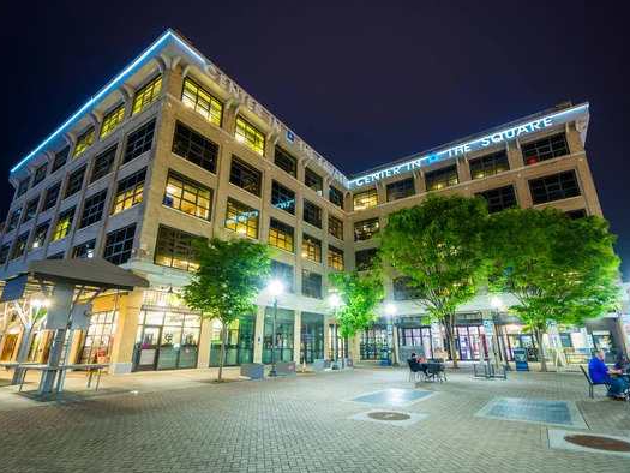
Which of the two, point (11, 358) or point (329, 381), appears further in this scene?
point (11, 358)

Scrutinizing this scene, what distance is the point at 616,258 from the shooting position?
2008 cm

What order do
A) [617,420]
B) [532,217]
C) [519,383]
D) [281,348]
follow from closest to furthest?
[617,420] → [519,383] → [532,217] → [281,348]

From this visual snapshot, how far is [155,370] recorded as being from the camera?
20.0m

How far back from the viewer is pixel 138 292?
769 inches

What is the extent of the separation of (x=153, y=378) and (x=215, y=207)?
1224 cm

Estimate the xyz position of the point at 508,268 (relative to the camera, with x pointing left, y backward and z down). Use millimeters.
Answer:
(-14536, -23888, 2393)

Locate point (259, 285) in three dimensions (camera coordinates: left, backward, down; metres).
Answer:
(2.97, -18.00, 2.66)

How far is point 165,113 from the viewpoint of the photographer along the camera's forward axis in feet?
75.8

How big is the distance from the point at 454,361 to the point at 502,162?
67.3 feet

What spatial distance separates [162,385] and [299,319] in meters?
16.3

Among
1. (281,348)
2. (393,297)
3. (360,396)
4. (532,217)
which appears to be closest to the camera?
(360,396)

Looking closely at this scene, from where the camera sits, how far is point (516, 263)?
2096 centimetres

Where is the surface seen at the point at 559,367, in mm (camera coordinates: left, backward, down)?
(-17364, -22333, 9313)

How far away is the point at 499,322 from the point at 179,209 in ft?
87.9

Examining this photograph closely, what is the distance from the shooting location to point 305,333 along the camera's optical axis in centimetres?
3054

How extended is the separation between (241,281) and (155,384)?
5841 mm

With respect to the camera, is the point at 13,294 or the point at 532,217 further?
the point at 532,217

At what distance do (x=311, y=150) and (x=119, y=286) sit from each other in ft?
86.6

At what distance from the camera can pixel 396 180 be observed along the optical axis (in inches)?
1471

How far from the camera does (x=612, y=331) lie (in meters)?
24.3

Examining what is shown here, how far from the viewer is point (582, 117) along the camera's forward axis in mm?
27671
